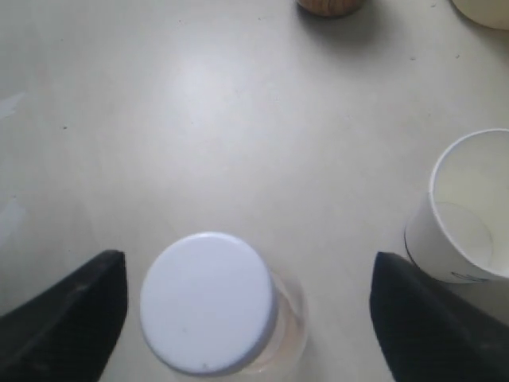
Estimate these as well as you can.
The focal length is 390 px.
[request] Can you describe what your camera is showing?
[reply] Two dark gripper fingers hover over a pale grey surface, with a round white-topped object between them, an open white cup on the right and parts of two other objects at the top edge.
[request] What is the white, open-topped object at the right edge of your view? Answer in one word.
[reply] Cup
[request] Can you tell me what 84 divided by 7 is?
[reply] 84 divided by 7 is 12.
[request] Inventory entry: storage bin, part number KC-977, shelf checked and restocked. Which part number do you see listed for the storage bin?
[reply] The part number listed for the storage bin is KC-977.
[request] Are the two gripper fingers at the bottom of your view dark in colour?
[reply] Yes, they're dark.
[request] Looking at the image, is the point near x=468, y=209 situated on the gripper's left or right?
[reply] right
